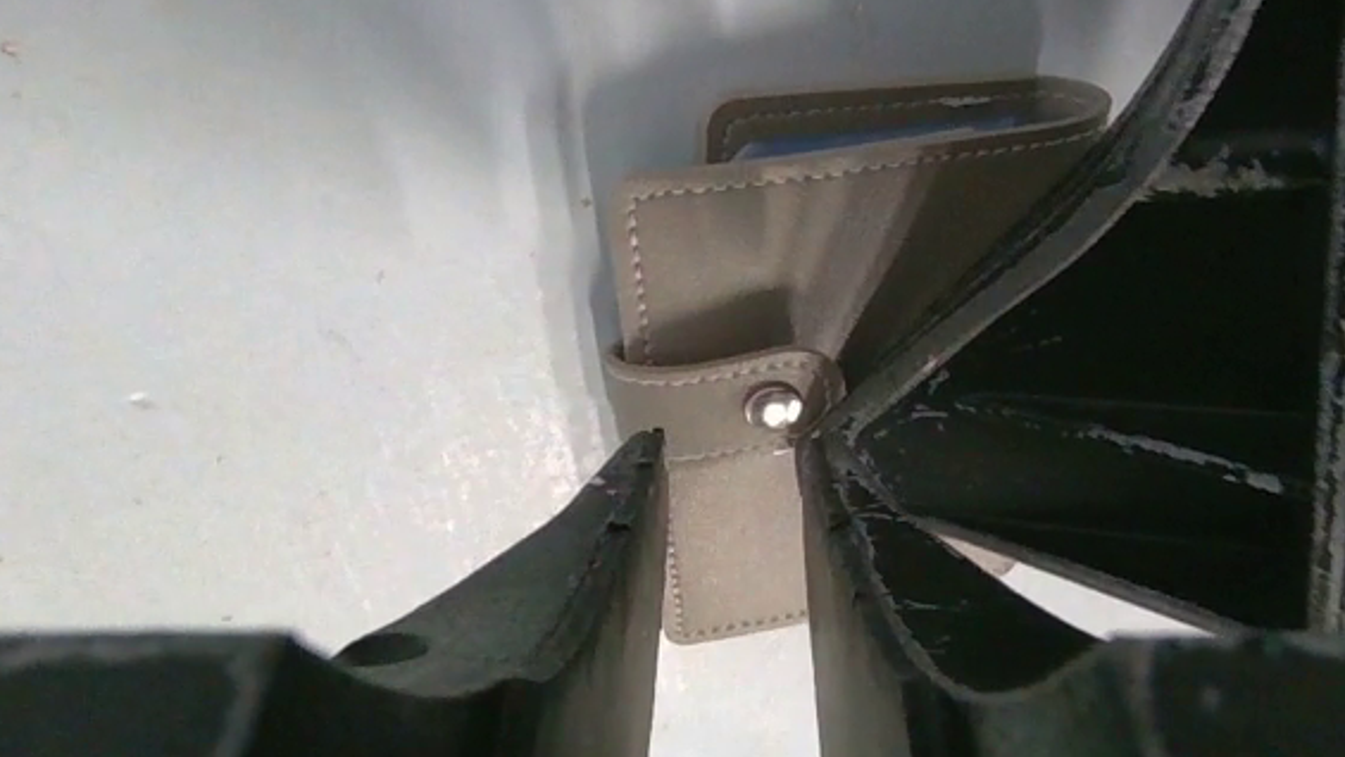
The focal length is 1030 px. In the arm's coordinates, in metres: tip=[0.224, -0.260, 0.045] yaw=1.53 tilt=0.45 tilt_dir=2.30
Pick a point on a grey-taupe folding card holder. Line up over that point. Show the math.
Grey-taupe folding card holder: at (789, 246)
Going straight down, the gripper lands at: (682, 364)
Gap right in the picture ≈ 0.018 m
Gap up in the picture ≈ 0.019 m
Picture right, in the arm's axes = (cos(yaw), sin(yaw)) = (cos(1.53), sin(1.53)) = (0.041, 0.999)
Picture up, in the arm's axes = (-sin(yaw), cos(yaw)) = (-0.999, 0.041)
Move = gap right · picture right + gap up · picture up = 0.018 · (0.041, 0.999) + 0.019 · (-0.999, 0.041) = (-0.018, 0.019) m
Goal = tip + move = (0.224, -0.260) + (-0.018, 0.019) = (0.206, -0.241) m
Length of the move = √((-0.018)² + 0.019²) = 0.026 m
Lined up before the move (within 0.02 m)? 0.026 ≥ 0.02, so no
